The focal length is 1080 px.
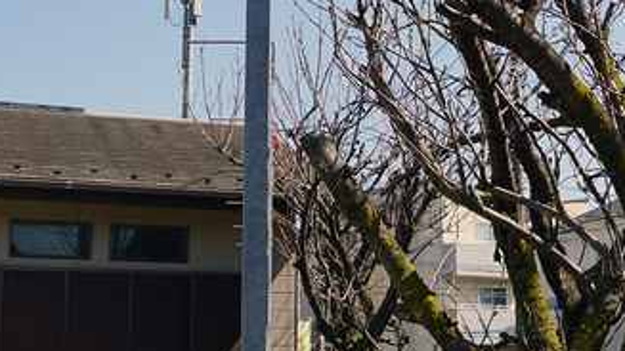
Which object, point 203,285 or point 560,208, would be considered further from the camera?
point 203,285

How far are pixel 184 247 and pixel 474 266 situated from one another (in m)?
26.1

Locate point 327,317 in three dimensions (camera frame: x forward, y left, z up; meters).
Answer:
(14.08, -0.21, -1.85)

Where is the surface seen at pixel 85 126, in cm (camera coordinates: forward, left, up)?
(1829, 374, 82)

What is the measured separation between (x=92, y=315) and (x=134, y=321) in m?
0.59

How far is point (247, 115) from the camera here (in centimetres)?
587

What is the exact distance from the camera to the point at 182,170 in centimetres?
1698

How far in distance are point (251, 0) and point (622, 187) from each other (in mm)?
2239

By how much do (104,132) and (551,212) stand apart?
13505mm

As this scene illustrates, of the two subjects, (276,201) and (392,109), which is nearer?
(392,109)

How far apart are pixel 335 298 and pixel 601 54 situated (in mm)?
7052

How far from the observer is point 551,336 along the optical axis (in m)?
6.16

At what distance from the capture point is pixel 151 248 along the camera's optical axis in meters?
16.2

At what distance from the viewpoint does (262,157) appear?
5778 mm

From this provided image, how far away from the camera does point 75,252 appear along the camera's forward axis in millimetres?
15974

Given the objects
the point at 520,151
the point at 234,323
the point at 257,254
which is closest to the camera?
the point at 257,254

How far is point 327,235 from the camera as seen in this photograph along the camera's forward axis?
12.3m

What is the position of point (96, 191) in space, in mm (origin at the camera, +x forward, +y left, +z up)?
(15139, 2937, -217)

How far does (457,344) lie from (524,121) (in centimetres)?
147

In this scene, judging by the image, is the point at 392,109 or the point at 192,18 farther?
the point at 192,18

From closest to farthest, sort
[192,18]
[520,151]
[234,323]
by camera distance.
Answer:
[520,151] < [234,323] < [192,18]

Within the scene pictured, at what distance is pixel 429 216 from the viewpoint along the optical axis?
716 inches

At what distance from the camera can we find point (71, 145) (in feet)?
56.6
